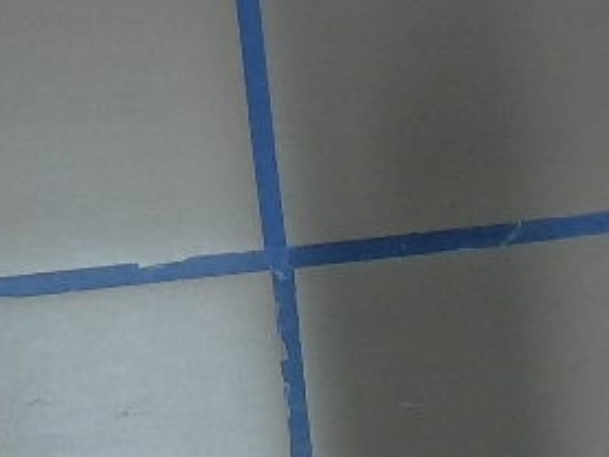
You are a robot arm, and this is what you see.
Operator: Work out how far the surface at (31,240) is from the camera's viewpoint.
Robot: about 45.0 cm
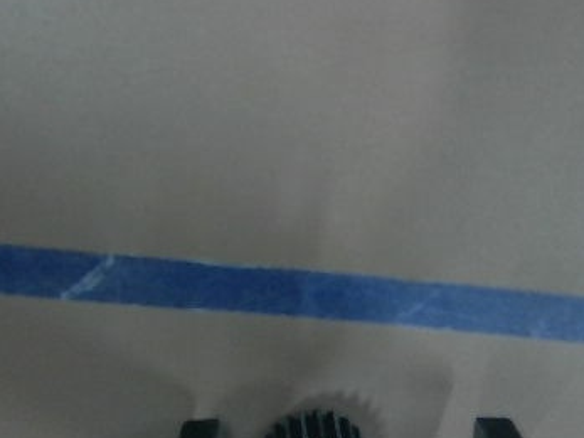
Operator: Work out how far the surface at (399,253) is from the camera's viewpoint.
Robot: about 14.6 cm
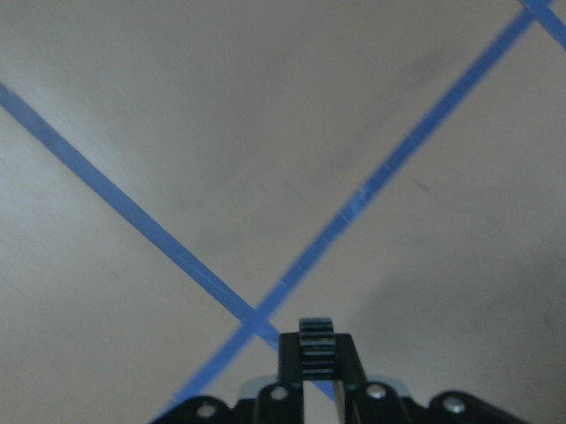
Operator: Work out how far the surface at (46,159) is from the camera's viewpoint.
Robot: about 21.9 cm
